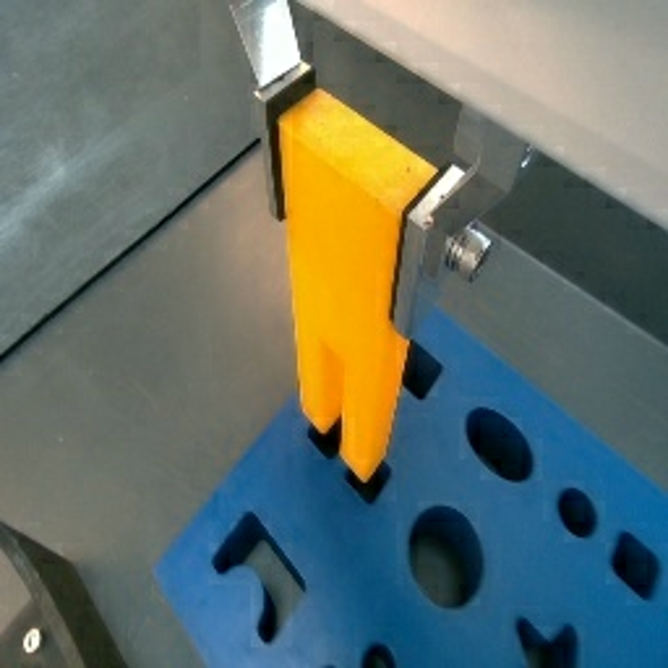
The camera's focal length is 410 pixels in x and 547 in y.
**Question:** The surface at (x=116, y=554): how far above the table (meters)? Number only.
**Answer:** 0.000

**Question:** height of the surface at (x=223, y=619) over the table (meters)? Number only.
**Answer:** 0.050

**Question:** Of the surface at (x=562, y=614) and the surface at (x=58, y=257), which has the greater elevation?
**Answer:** surface at (x=562, y=614)

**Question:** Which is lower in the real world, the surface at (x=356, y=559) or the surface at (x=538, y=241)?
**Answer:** surface at (x=538, y=241)

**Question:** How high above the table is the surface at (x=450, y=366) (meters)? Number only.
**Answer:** 0.050

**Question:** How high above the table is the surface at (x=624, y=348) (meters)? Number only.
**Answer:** 0.000

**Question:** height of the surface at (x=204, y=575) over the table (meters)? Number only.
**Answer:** 0.049

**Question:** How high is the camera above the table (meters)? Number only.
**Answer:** 0.292

